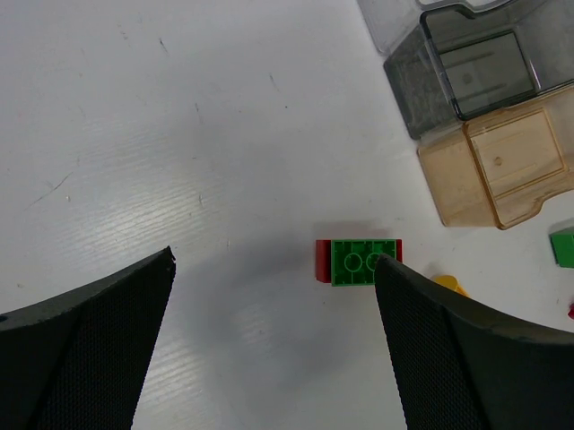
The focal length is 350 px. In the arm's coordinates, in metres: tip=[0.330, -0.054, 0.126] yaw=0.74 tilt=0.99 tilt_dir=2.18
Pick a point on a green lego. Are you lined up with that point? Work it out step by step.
Green lego: pixel (359, 262)
Spot straight below the gripper: (247, 255)
Offset right in the picture ≈ 0.074 m
Offset up in the picture ≈ -0.004 m
Picture right, in the arm's axes = (cos(yaw), sin(yaw)) = (cos(0.74), sin(0.74)) = (0.738, 0.674)
Picture up, in the arm's axes = (-sin(yaw), cos(yaw)) = (-0.674, 0.738)
Move = offset right · picture right + offset up · picture up = 0.074 · (0.738, 0.674) + (-0.004) · (-0.674, 0.738) = (0.057, 0.047) m
Target = tip + move = (0.330, -0.054) + (0.057, 0.047) = (0.387, -0.007) m
Distance to move = √(0.057² + 0.047²) = 0.074 m
Lined up (within 0.02 m)? 0.074 ≥ 0.02, so no
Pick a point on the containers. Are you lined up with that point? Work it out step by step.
Containers: pixel (408, 81)
Spot straight below the gripper: (247, 255)
Offset right in the picture ≈ 0.122 m
Offset up in the picture ≈ 0.139 m
Picture right, in the arm's axes = (cos(yaw), sin(yaw)) = (cos(0.74), sin(0.74)) = (0.738, 0.674)
Picture up, in the arm's axes = (-sin(yaw), cos(yaw)) = (-0.674, 0.738)
Move = offset right · picture right + offset up · picture up = 0.122 · (0.738, 0.674) + 0.139 · (-0.674, 0.738) = (-0.004, 0.185) m
Target = tip + move = (0.330, -0.054) + (-0.004, 0.185) = (0.326, 0.131) m
Distance to move = √((-0.004)² + 0.185²) = 0.185 m
Lined up (within 0.02 m)? 0.185 ≥ 0.02, so no
